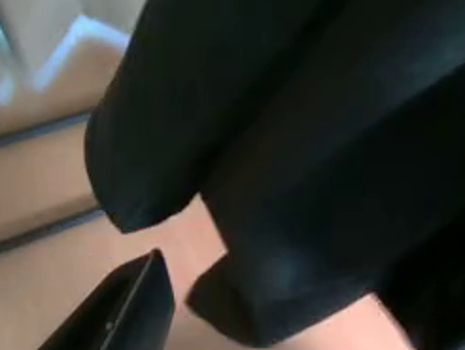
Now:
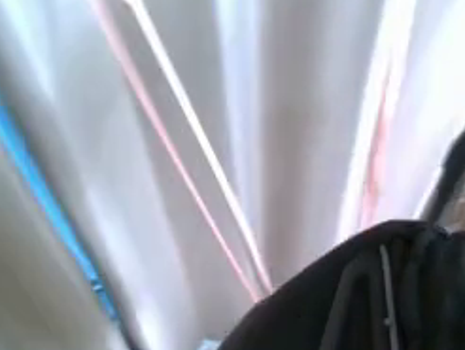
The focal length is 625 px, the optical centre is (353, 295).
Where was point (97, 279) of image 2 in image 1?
out of view
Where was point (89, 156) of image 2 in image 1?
out of view
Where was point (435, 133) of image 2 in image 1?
out of view
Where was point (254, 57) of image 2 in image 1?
out of view
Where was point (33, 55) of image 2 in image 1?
out of view
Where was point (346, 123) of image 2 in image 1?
out of view
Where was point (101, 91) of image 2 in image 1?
out of view
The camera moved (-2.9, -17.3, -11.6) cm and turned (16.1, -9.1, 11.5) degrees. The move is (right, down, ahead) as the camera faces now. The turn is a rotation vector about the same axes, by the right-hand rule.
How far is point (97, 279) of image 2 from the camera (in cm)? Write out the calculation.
Same point in image 1: out of view, so can't triangulate
Depth by eye ~ 77.7 cm
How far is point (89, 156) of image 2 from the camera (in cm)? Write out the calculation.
Same point in image 1: out of view, so can't triangulate
Depth by eye ~ 61.1 cm
